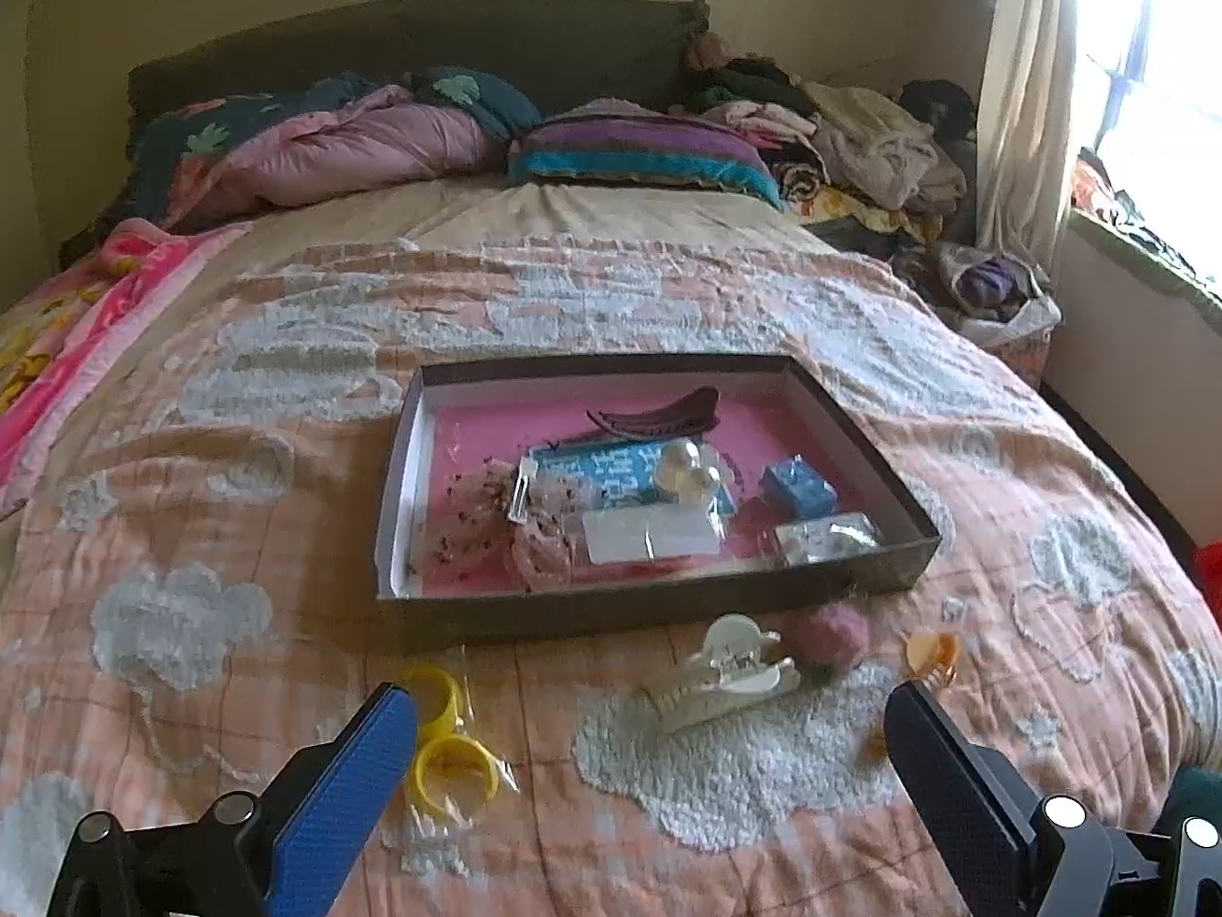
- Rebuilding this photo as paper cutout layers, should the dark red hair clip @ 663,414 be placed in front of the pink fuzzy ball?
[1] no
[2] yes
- [1] no
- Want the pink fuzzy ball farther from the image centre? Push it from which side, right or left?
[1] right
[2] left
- [2] left
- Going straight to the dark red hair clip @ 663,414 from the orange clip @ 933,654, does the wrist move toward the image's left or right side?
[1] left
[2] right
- [1] left
